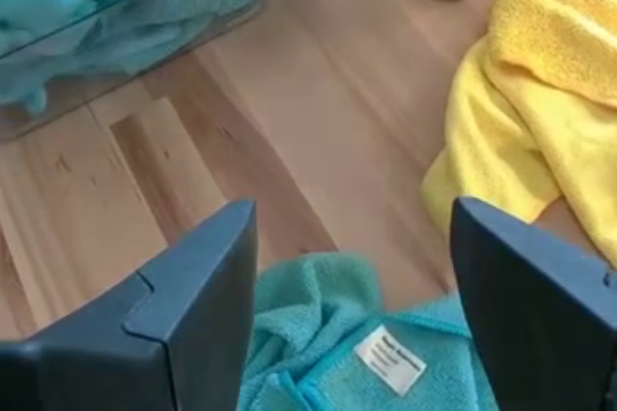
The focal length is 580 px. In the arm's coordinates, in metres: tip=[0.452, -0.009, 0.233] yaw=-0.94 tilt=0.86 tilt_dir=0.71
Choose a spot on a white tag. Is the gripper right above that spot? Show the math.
White tag: at (397, 365)
Where the gripper would land: (367, 356)
Gap right in the image ≈ 0.015 m
Gap up in the image ≈ -0.005 m
Image right, in the arm's axes = (cos(yaw), sin(yaw)) = (cos(-0.94), sin(-0.94)) = (0.590, -0.808)
Image up, in the arm's axes = (-sin(yaw), cos(yaw)) = (0.808, 0.590)
Move = gap right * image right + gap up * image up = 0.015 * (0.590, -0.808) + (-0.005) * (0.808, 0.590) = (0.005, -0.015) m
Target = tip + move = (0.452, -0.009) + (0.005, -0.015) = (0.457, -0.024) m
Distance to move = sqrt(0.005^2 + (-0.015)^2) = 0.016 m
Lined up (within 0.02 m)? 0.016 < 0.02, so yes
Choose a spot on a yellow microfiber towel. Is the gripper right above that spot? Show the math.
Yellow microfiber towel: at (594, 105)
Where the gripper would land: (367, 356)
Gap right in the image ≈ 0.149 m
Gap up in the image ≈ 0.144 m
Image right, in the arm's axes = (cos(yaw), sin(yaw)) = (cos(-0.94), sin(-0.94)) = (0.590, -0.808)
Image up, in the arm's axes = (-sin(yaw), cos(yaw)) = (0.808, 0.590)
Move = gap right * image right + gap up * image up = 0.149 * (0.590, -0.808) + 0.144 * (0.808, 0.590) = (0.204, -0.035) m
Target = tip + move = (0.452, -0.009) + (0.204, -0.035) = (0.656, -0.044) m
Distance to move = sqrt(0.204^2 + (-0.035)^2) = 0.207 m
Lined up (within 0.02 m)? 0.207 >= 0.02, so no
